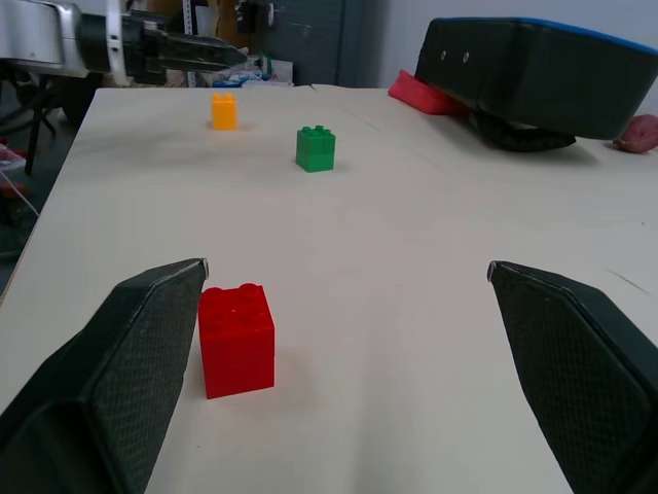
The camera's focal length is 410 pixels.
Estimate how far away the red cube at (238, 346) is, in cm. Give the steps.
Actual span ≈ 4.5 cm
Opposite edges: (231, 290), (244, 391)
Apparent span = sqrt((244 - 231)^2 + (391 - 290)^2) = 102 px
Depth = focal length * actual span / apparent span = 410 * 4.5 / 102 = 18.1 cm
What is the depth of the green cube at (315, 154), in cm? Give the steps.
Actual span ≈ 4.3 cm
Opposite edges: (315, 128), (315, 171)
Apparent span = 171 - 128 = 43 px
Depth = focal length * actual span / apparent span = 410 * 4.3 / 43 = 41.0 cm
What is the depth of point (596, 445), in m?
0.063
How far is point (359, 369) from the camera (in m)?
0.205
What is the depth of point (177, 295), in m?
0.083
